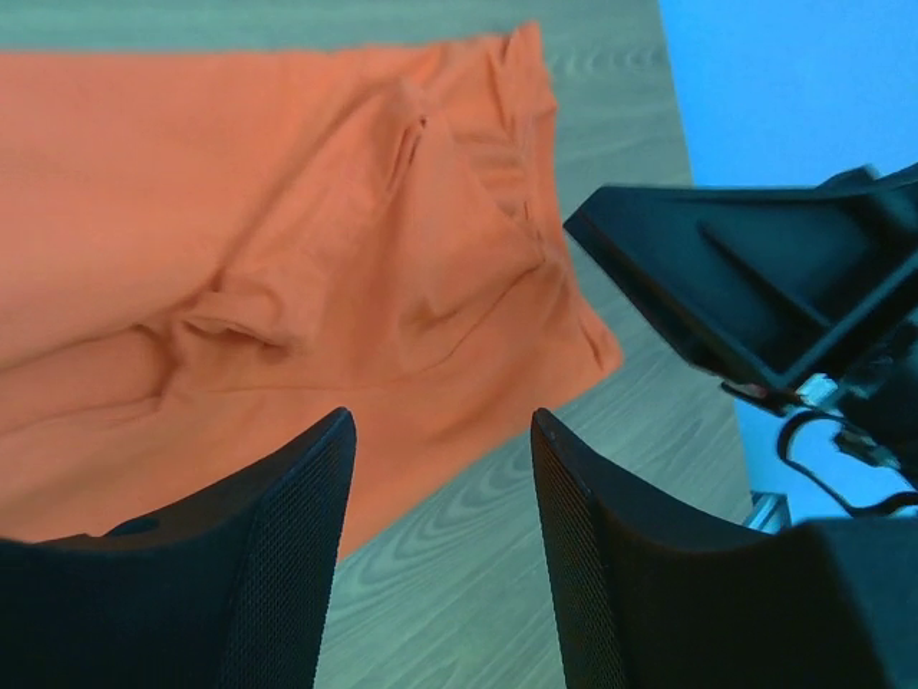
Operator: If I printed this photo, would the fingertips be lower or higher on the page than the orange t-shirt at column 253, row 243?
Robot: Lower.
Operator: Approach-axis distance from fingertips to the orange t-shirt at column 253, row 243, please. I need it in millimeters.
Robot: 85 mm.
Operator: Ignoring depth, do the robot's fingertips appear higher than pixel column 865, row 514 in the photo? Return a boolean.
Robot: True.
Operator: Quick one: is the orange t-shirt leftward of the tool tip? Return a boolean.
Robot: True
